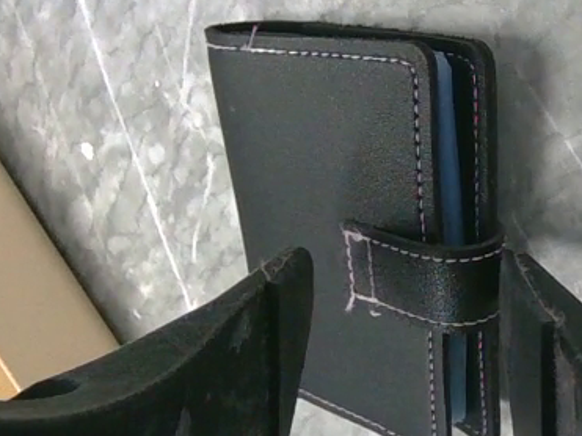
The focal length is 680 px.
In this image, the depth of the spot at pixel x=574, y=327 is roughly 90 mm.
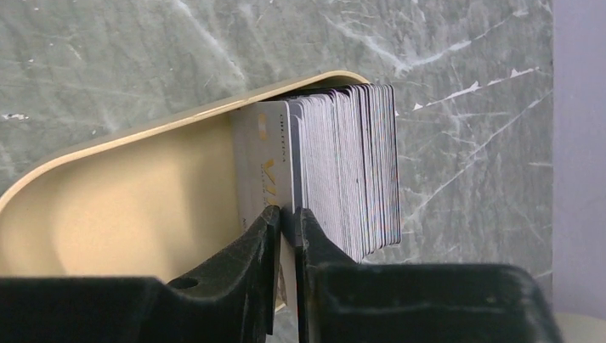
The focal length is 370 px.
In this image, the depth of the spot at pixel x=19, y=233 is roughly 141 mm.
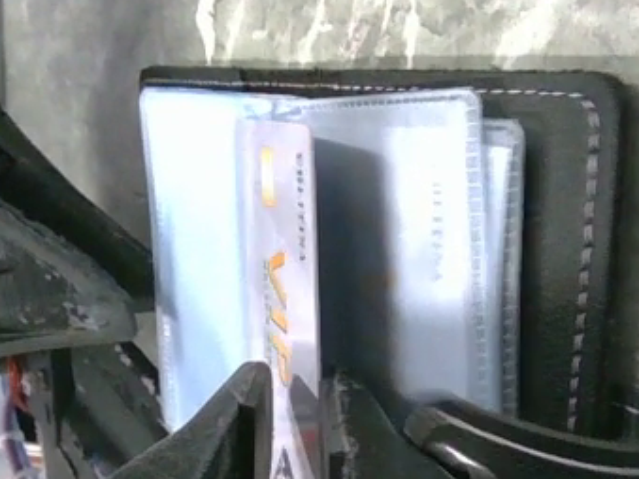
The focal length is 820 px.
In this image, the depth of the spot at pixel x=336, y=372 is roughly 139 mm.
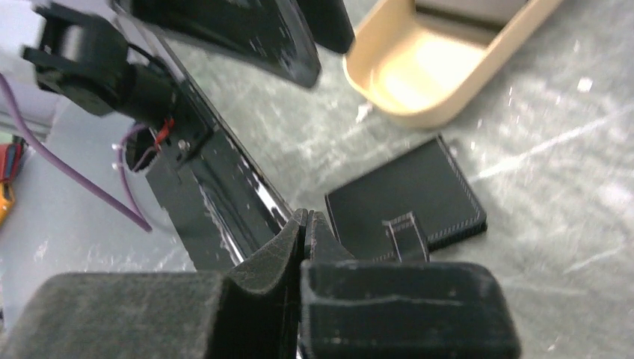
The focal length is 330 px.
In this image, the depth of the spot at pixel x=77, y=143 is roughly 545 mm.
